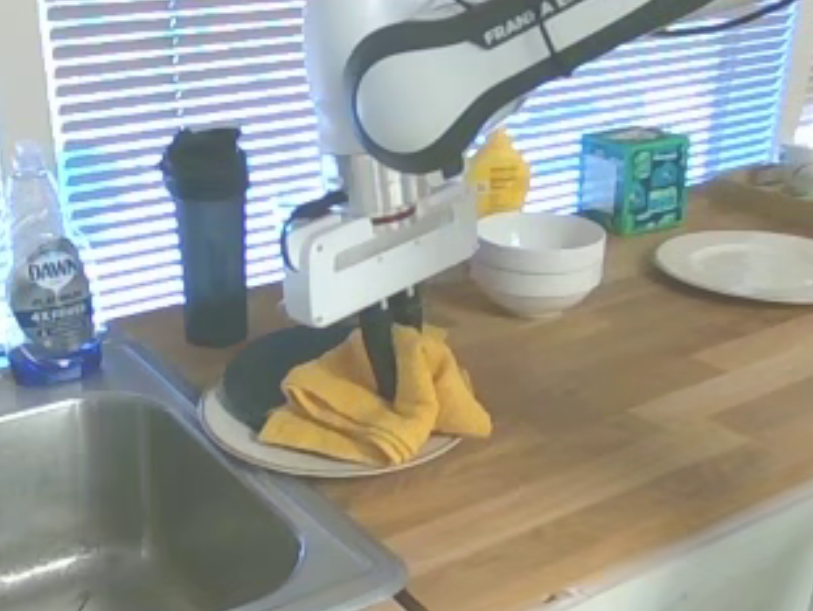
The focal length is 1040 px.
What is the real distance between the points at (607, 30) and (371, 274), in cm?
28.6
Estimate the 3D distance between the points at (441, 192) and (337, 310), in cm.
13.8
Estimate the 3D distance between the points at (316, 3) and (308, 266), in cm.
19.5
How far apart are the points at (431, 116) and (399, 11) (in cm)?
13.7
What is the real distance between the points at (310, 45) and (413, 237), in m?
0.180
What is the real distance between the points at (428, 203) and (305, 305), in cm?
14.2
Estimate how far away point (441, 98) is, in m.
0.667
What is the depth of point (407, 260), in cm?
87.4
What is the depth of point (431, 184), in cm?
84.1
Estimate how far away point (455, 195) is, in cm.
88.8
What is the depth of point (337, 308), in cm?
83.4
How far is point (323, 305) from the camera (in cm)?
82.4
